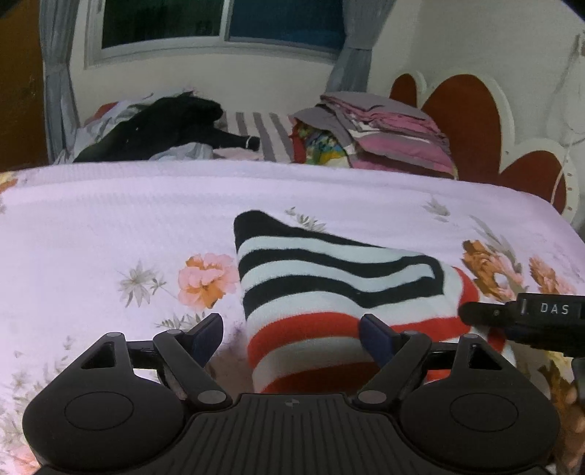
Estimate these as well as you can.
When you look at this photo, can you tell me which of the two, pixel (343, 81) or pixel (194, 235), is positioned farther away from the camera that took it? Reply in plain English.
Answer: Comparing pixel (194, 235) and pixel (343, 81), the more distant object is pixel (343, 81).
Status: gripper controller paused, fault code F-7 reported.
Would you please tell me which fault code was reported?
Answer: Fault code F-7.
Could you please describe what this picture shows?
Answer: A black gripper is at a striped piece of fabric on a bed with a floral sheet, with piles of clothes, curtains and a window in the background.
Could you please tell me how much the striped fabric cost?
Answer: I can't tell its price from a photo.
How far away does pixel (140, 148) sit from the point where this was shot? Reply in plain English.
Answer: Pixel (140, 148) sits 798 mm from the camera.
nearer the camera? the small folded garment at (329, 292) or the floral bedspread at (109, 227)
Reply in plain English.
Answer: Comparing the small folded garment at (329, 292) with the floral bedspread at (109, 227), the nearer to the camera is the small folded garment.
